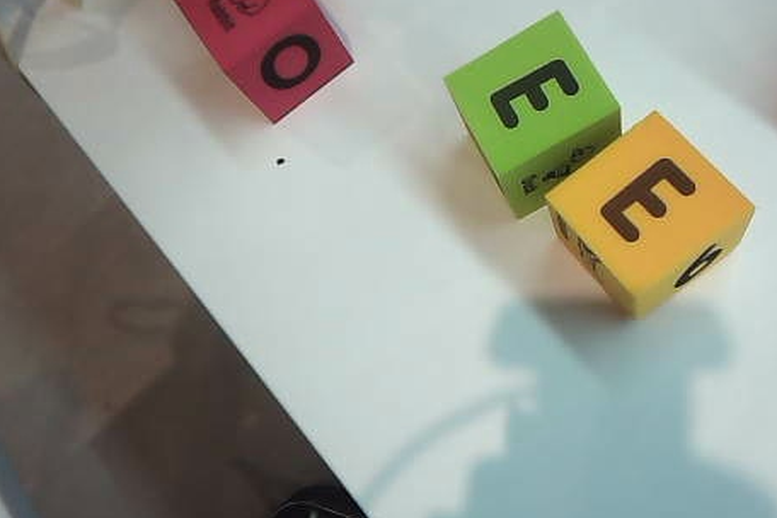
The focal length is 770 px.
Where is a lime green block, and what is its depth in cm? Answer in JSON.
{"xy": [534, 101], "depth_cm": 29.2}
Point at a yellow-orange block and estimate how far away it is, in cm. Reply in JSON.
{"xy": [648, 215], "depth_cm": 26.9}
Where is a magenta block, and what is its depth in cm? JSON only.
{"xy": [251, 11], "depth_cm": 33.9}
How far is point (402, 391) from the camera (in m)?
0.327
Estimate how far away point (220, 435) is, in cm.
118.3
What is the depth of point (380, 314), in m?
0.339
